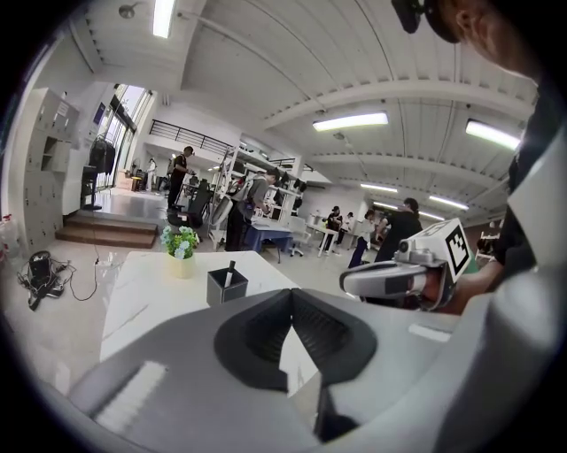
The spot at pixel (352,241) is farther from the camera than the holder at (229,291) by 4.98m.
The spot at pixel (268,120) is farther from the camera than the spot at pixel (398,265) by 2.37m.
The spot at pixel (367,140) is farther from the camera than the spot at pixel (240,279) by 1.89m.
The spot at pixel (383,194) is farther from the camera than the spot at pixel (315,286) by 2.61m.
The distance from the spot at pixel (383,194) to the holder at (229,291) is 6.18m.
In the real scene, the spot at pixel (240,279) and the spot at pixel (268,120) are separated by 3.29m, point to point.
